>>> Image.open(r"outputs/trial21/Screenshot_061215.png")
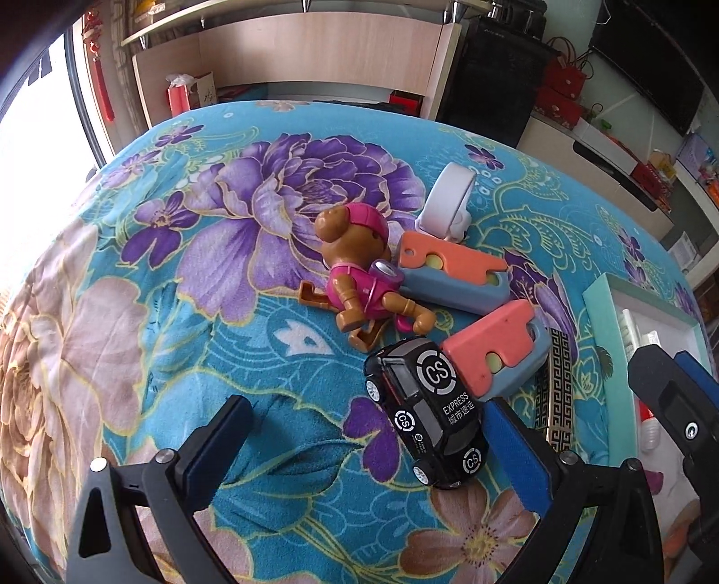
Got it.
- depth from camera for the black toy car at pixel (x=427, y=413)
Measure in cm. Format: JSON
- {"result_cm": 9.8}
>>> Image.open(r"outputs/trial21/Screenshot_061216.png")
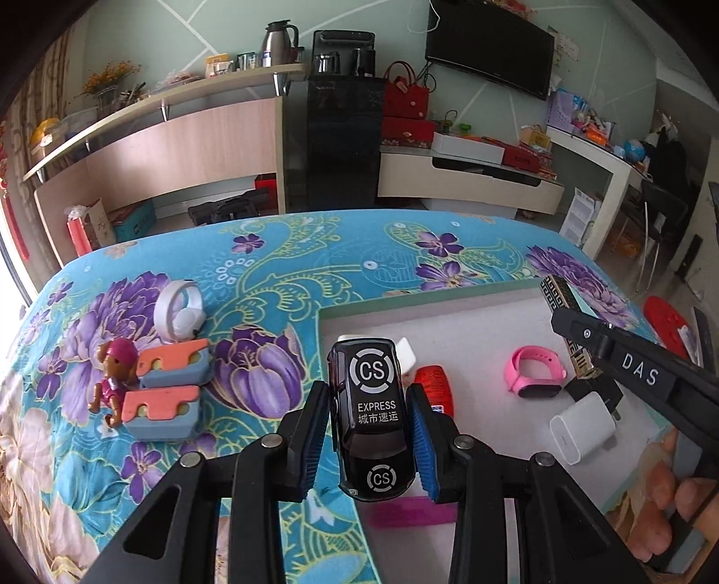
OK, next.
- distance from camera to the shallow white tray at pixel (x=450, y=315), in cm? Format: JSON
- {"result_cm": 25.8}
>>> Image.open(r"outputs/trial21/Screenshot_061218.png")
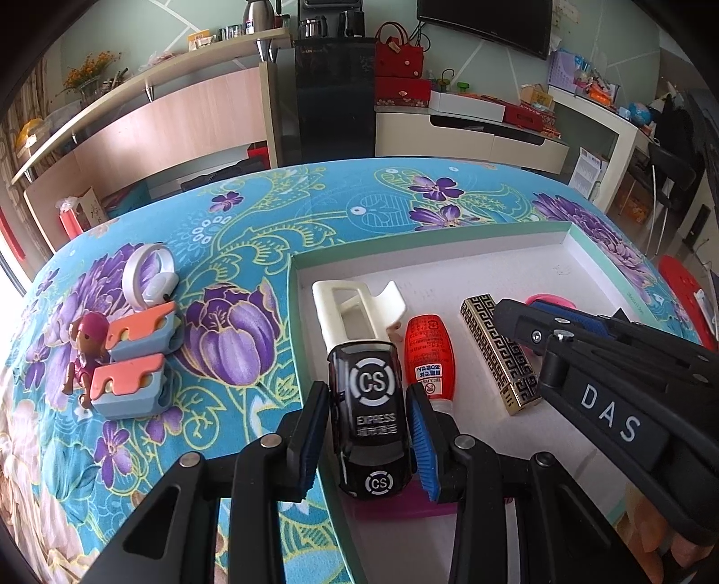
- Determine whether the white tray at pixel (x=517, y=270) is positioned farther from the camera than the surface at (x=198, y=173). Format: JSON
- {"result": false}
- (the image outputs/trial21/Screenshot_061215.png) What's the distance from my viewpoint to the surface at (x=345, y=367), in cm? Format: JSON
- {"result_cm": 13.0}
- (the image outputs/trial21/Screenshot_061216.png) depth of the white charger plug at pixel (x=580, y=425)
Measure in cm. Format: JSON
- {"result_cm": 14.5}
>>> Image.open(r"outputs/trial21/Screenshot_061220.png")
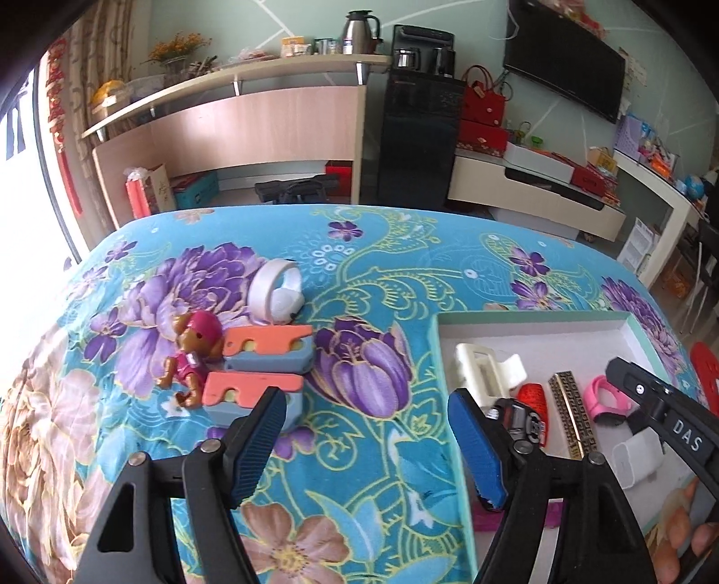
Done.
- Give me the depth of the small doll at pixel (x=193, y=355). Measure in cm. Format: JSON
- {"result_cm": 17.4}
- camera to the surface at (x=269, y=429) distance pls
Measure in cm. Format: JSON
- {"result_cm": 8.8}
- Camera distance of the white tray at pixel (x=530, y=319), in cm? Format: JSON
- {"result_cm": 22.5}
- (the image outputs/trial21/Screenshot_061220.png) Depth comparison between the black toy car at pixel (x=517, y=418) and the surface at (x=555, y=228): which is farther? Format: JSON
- {"result": "surface at (x=555, y=228)"}
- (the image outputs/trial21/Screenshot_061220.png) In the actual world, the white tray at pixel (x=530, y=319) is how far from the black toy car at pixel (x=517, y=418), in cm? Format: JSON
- {"result_cm": 12.3}
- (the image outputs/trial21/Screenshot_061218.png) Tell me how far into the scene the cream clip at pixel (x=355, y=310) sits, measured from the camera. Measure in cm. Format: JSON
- {"result_cm": 15.6}
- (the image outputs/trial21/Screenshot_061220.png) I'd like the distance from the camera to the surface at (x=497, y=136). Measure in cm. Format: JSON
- {"result_cm": 108.7}
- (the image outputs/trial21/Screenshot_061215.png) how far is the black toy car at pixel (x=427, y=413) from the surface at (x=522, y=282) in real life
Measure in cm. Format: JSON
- {"result_cm": 13.4}
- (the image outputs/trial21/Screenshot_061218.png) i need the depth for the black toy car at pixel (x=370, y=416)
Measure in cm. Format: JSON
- {"result_cm": 10.0}
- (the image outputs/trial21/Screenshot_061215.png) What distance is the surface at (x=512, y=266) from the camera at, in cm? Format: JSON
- {"result_cm": 18.0}
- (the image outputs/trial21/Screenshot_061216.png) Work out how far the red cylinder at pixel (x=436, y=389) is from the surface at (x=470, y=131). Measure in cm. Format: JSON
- {"result_cm": 182.8}
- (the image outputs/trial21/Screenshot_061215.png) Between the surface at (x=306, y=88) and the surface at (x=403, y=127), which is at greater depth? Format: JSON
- {"result": "surface at (x=306, y=88)"}
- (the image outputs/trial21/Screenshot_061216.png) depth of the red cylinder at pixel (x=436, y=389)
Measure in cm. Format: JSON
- {"result_cm": 17.8}
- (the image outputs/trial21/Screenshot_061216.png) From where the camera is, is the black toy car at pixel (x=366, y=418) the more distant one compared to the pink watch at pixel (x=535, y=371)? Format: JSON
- {"result": false}
